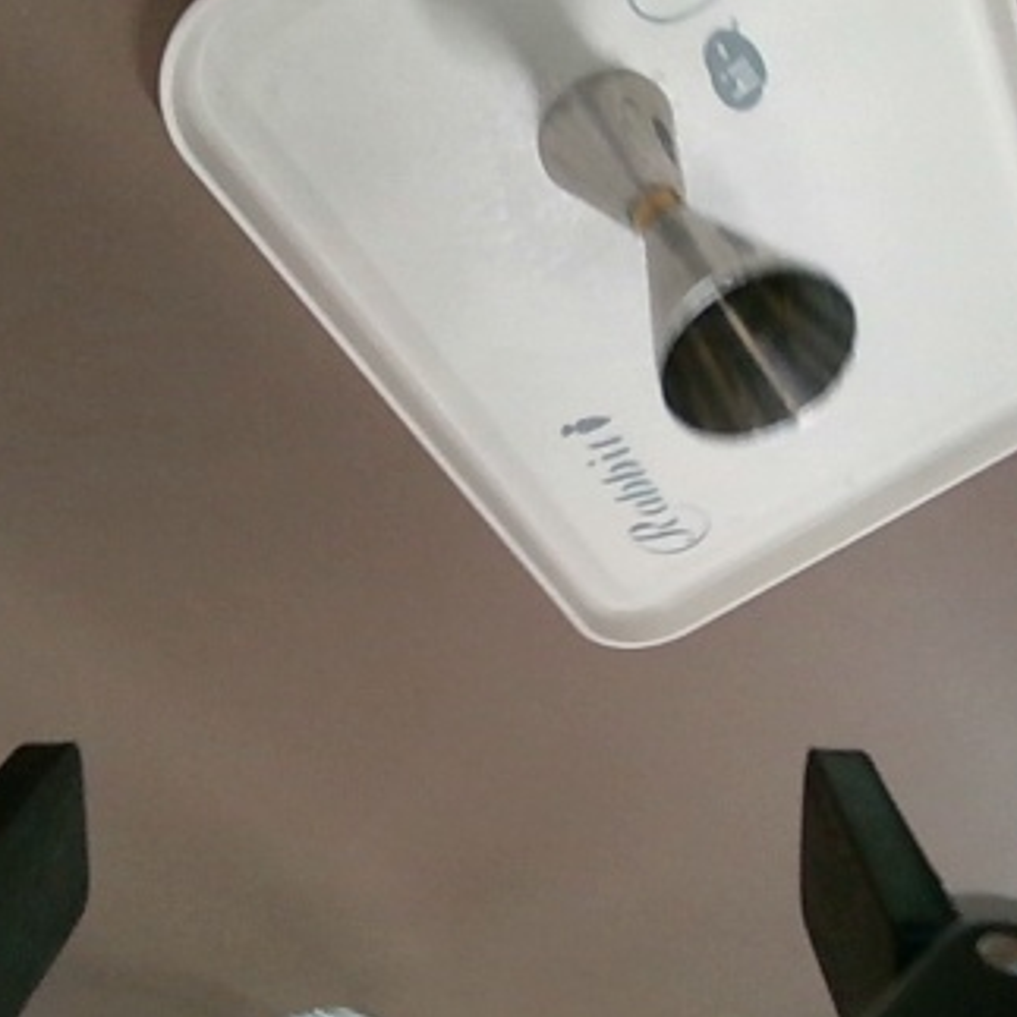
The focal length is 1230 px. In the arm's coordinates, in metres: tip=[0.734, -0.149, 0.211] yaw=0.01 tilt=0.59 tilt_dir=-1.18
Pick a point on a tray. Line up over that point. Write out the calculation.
Tray: at (351, 67)
Where the gripper would land: (285, 144)
Gap right in the image ≈ 0.020 m
Gap up in the image ≈ 0.020 m
Image right, in the arm's axes = (cos(yaw), sin(yaw)) = (cos(0.01), sin(0.01)) = (1.000, 0.010)
Image up, in the arm's axes = (-sin(yaw), cos(yaw)) = (-0.010, 1.000)
Move = gap right · image right + gap up · image up = 0.020 · (1.000, 0.010) + 0.020 · (-0.010, 1.000) = (0.020, 0.020) m
Target = tip + move = (0.734, -0.149) + (0.020, 0.020) = (0.754, -0.129) m
Length of the move = √(0.020² + 0.020²) = 0.028 m
Lined up already (within 0.02 m)? 0.028 ≥ 0.02, so no
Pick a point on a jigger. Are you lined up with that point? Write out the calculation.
Jigger: at (687, 237)
Where the gripper would land: (285, 144)
Gap right in the image ≈ 0.086 m
Gap up in the image ≈ 0.001 m
Image right, in the arm's axes = (cos(yaw), sin(yaw)) = (cos(0.01), sin(0.01)) = (1.000, 0.010)
Image up, in the arm's axes = (-sin(yaw), cos(yaw)) = (-0.010, 1.000)
Move = gap right · image right + gap up · image up = 0.086 · (1.000, 0.010) + 0.001 · (-0.010, 1.000) = (0.086, 0.002) m
Target = tip + move = (0.734, -0.149) + (0.086, 0.002) = (0.820, -0.147) m
Length of the move = √(0.086² + 0.002²) = 0.086 m
Lined up (within 0.02 m)? 0.086 ≥ 0.02, so no
